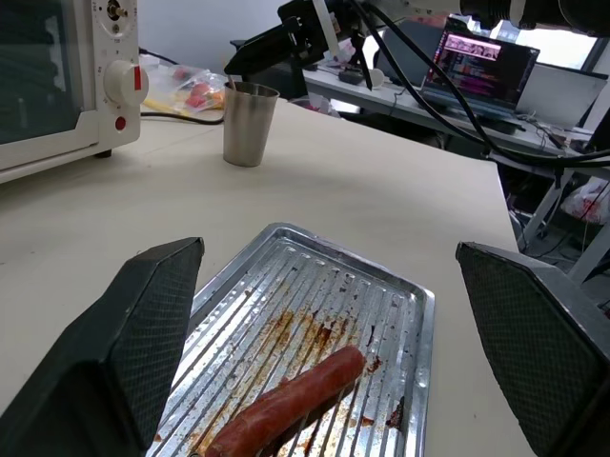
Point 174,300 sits 0.082 metres from the camera.
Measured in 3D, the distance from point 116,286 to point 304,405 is 0.145 metres.
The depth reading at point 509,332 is 0.077 metres.
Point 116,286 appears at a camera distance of 0.069 metres.
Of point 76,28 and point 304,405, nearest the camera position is point 304,405.
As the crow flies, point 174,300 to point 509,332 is 0.071 metres.
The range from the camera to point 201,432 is 0.176 metres.
